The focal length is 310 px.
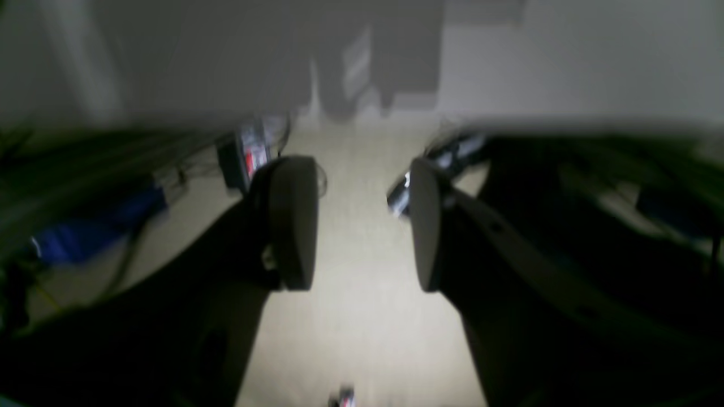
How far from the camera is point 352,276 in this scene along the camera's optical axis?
43.70 inches

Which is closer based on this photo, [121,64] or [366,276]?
[121,64]

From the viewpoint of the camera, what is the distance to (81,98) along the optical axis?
149 millimetres

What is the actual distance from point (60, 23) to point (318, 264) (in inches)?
39.25

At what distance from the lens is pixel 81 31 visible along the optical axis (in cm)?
13.8

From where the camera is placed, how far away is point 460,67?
0.153m

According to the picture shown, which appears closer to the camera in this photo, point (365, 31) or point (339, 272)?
point (365, 31)

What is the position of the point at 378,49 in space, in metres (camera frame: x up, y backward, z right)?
(0.073, -0.147, 0.007)

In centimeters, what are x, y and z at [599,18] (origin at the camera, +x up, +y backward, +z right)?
(8.8, -14.5, 11.2)

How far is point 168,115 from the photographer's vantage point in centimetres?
15.5

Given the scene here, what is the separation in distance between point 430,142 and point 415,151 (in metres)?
0.050

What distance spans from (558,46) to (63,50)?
234 millimetres

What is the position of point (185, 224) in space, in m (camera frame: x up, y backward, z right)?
(-0.067, -1.029, -0.590)

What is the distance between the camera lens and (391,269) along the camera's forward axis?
1098mm

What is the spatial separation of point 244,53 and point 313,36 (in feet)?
0.111

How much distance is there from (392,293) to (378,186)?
43.4 centimetres

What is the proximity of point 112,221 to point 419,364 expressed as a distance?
1330 millimetres

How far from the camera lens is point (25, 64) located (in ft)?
0.465

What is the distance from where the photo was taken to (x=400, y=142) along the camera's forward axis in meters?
0.900

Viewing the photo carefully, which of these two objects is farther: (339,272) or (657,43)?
(339,272)

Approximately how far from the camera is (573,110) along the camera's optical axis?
163mm
